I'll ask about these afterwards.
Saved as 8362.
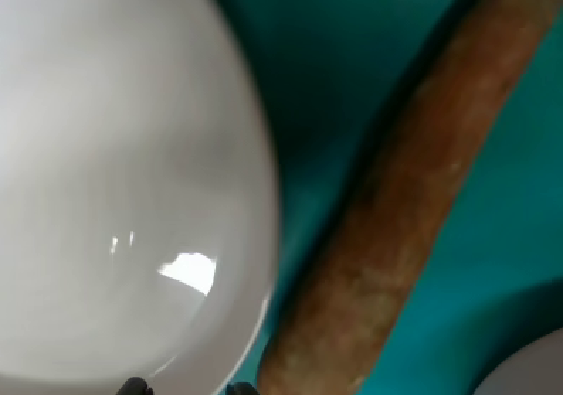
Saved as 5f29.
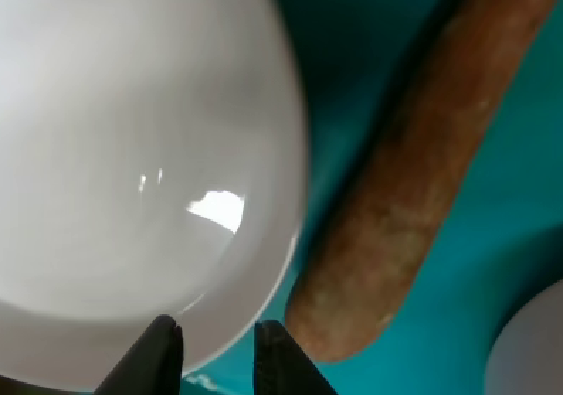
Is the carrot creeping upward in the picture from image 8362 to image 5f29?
yes
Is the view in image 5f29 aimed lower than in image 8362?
yes
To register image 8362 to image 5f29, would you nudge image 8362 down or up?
up
